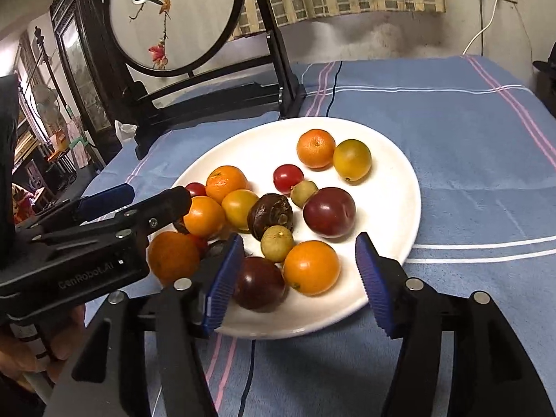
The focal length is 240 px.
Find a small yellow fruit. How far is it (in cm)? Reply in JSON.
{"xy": [352, 155], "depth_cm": 22.3}
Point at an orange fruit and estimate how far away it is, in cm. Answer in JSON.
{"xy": [312, 264], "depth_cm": 14.6}
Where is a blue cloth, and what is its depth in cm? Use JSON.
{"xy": [485, 214], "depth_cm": 17.2}
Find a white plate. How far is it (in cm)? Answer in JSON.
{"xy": [387, 198], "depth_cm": 20.4}
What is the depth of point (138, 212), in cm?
10.2
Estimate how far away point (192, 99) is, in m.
0.417
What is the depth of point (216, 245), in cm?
18.2
